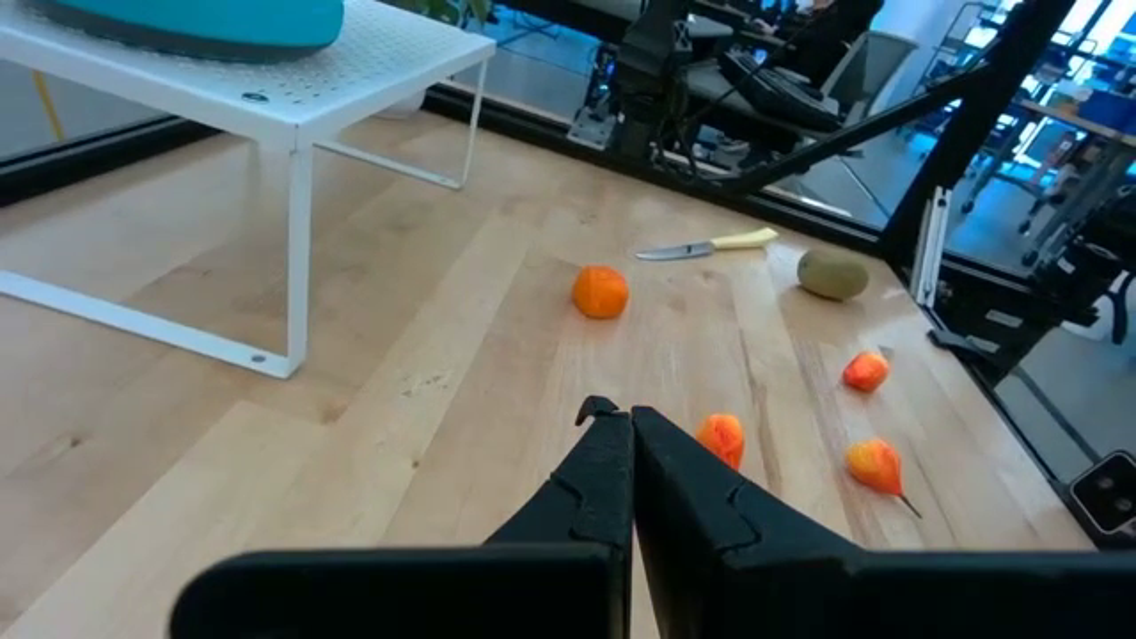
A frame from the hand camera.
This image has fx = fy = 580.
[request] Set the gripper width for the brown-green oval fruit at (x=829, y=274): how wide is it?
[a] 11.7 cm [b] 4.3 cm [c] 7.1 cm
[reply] b
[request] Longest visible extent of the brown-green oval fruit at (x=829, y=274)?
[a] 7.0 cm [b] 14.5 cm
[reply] a
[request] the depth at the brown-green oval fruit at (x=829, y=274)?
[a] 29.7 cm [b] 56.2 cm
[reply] b
